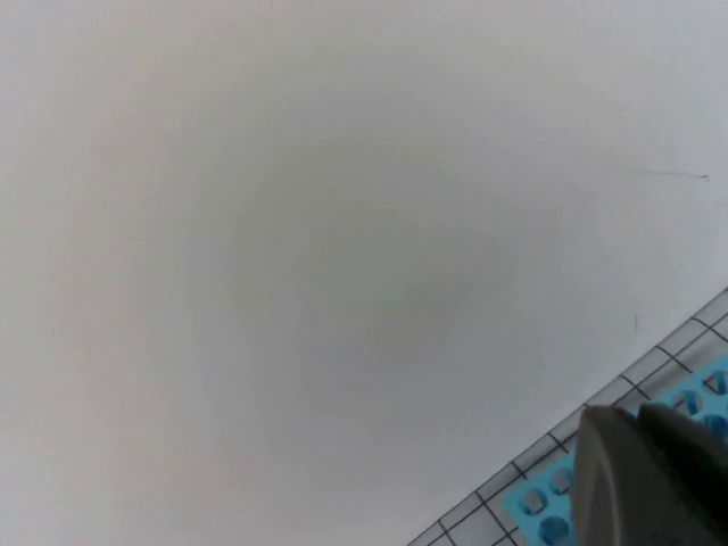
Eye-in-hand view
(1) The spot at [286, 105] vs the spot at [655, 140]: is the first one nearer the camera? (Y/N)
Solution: Y
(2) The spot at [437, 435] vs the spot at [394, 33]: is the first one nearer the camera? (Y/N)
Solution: N
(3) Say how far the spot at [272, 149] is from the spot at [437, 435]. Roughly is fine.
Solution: ~32 cm
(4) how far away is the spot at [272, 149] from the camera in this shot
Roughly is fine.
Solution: ~44 cm
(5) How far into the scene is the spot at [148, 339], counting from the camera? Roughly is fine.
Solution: ~47 cm
